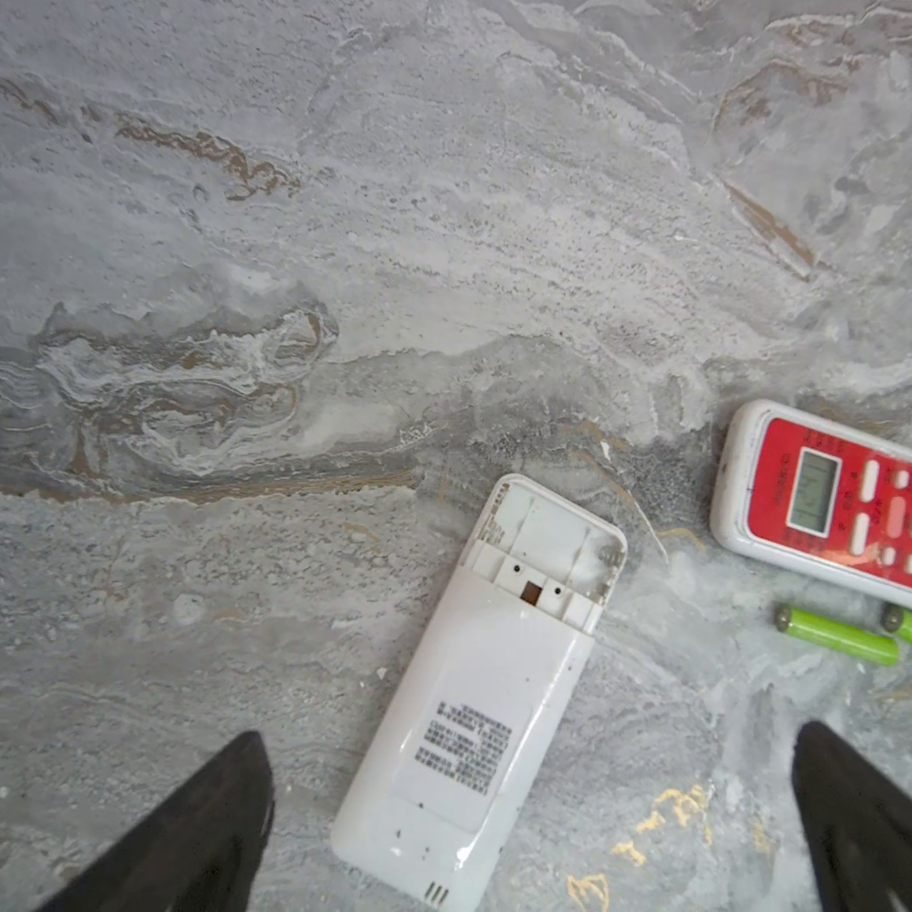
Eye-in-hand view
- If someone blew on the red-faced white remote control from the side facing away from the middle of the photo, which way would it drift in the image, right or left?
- Left.
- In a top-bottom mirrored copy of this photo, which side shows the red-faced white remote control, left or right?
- Right.
